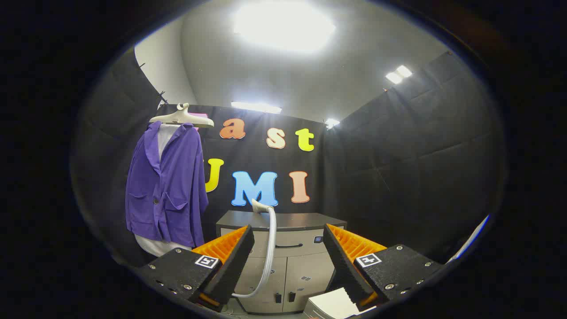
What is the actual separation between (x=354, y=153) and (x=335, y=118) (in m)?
3.229

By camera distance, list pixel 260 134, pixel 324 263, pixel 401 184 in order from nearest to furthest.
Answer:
pixel 324 263 < pixel 401 184 < pixel 260 134

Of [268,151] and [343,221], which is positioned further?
[268,151]

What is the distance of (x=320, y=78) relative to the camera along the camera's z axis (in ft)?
7.535

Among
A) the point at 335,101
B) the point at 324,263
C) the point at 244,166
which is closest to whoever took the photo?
the point at 324,263

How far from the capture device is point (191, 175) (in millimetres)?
460

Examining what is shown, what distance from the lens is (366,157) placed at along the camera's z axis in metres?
0.831

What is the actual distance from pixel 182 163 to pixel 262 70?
2.630 metres

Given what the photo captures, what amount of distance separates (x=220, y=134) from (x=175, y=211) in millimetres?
951

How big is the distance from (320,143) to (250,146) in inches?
25.09

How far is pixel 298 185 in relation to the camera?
3.741 ft

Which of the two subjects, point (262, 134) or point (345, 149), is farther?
point (262, 134)

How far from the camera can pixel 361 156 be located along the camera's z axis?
876mm

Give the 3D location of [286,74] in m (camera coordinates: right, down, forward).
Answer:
(-0.028, -1.975, 2.248)

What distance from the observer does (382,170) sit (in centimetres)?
69.8

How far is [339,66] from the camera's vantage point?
189.3 centimetres

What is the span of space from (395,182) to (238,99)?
363.2cm

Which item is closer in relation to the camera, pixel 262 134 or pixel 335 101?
pixel 262 134

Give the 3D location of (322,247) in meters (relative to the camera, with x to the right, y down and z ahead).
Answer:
(0.129, 0.362, 0.458)

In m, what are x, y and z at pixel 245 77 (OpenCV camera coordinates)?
(-0.858, -2.013, 2.331)

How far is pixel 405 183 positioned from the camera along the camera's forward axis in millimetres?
539

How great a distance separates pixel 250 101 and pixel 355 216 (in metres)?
3.496

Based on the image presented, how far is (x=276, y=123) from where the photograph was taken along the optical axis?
4.416 ft
